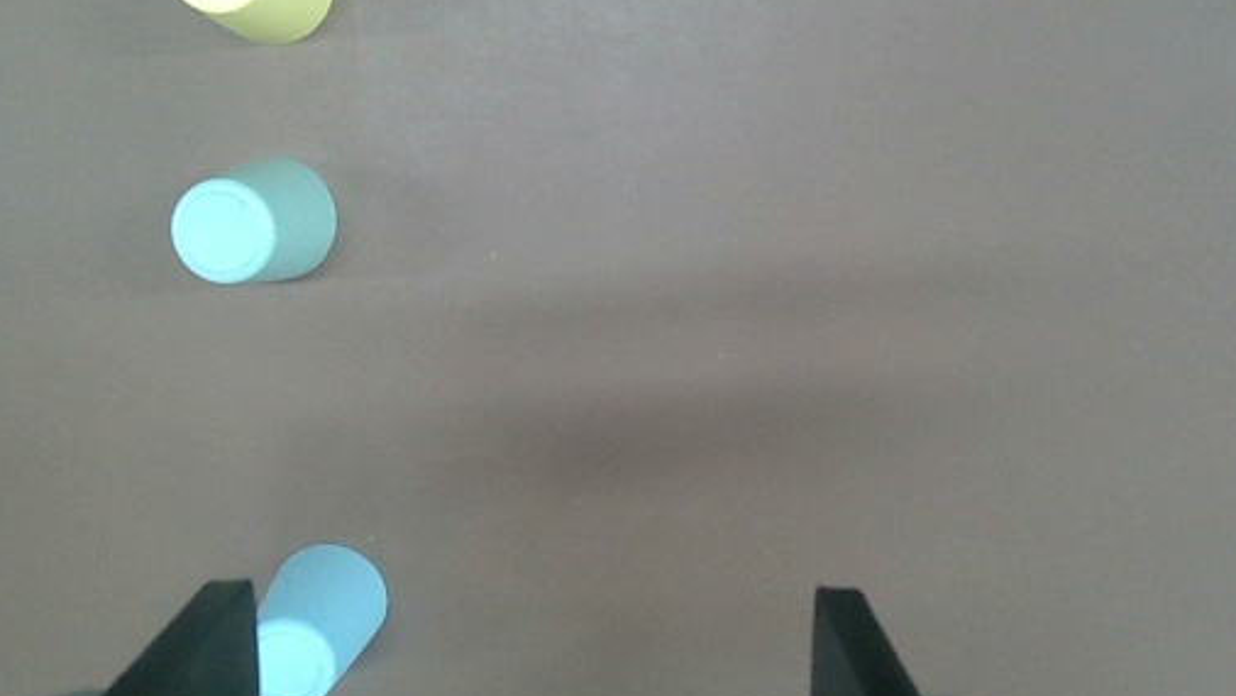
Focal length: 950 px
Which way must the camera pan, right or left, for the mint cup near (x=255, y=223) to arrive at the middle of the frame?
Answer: left
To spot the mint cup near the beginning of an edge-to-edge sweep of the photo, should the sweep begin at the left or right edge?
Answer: left
